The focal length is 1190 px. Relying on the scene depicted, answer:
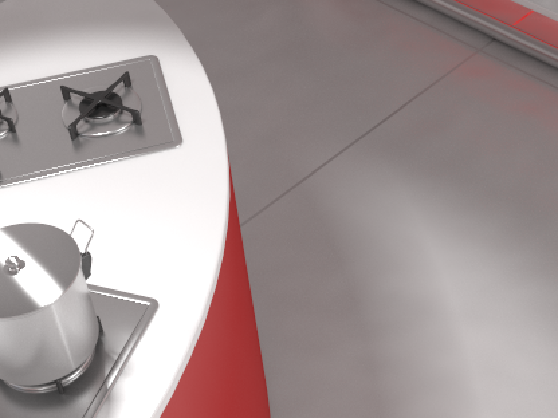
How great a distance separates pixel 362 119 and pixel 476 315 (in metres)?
0.84

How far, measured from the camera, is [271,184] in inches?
135

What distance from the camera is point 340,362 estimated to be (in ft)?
9.67

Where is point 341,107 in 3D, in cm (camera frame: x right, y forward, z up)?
(19, 365, 31)

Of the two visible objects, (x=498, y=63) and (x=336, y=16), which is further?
(x=336, y=16)

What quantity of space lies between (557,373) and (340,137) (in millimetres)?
1053

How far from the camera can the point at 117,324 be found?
1.93 metres

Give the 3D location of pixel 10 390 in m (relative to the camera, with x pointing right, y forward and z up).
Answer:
(-0.41, 1.85, -0.28)

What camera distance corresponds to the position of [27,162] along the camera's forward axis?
2.23m

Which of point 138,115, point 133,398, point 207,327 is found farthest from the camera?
point 138,115

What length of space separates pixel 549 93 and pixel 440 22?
51 cm

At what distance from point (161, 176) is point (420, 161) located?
55.7 inches

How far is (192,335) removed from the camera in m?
1.90

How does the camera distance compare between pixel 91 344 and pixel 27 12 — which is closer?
pixel 91 344

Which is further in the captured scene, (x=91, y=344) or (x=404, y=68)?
(x=404, y=68)

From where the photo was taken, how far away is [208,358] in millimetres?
1989

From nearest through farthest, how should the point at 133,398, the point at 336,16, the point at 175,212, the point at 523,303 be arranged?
the point at 133,398 → the point at 175,212 → the point at 523,303 → the point at 336,16

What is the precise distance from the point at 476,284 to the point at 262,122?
917mm

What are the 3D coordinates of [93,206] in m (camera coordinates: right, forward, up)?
(-0.33, 2.14, 0.00)

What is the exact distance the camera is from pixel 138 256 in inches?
80.2

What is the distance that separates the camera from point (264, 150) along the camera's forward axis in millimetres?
3543

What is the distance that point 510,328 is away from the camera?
2967mm

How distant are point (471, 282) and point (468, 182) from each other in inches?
15.0
